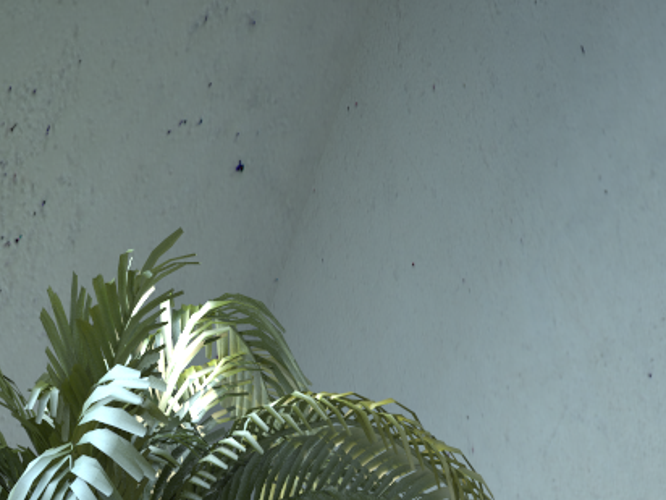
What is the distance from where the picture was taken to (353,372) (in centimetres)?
284

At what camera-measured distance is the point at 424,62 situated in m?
2.57

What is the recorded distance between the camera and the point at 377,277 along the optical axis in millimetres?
2740

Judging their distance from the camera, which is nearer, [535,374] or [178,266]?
[178,266]

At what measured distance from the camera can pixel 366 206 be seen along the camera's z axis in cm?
274

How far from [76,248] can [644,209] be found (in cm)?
102

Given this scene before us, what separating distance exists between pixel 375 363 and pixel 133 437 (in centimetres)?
118

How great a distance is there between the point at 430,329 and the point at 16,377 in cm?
79

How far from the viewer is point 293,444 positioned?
1611mm

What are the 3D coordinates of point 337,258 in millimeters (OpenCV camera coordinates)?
(8, 17, 2834)

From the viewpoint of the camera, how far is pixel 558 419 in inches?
94.7

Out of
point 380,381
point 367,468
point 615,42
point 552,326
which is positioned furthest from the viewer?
point 380,381

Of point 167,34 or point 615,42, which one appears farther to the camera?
point 167,34

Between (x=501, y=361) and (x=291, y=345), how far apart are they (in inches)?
24.5

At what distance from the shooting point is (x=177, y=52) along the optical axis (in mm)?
2460

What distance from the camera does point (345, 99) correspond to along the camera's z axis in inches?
109

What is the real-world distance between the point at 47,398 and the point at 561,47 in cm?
114

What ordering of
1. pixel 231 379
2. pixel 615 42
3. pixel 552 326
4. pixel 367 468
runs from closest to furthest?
pixel 367 468, pixel 231 379, pixel 615 42, pixel 552 326

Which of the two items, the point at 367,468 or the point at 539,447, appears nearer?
the point at 367,468

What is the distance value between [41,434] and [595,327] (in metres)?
1.04

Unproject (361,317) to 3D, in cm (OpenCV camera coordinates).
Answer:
(6, 13, 280)

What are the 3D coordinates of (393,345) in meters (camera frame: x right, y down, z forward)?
(0.12, 0.18, 2.73)

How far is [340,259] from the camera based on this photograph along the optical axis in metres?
2.83
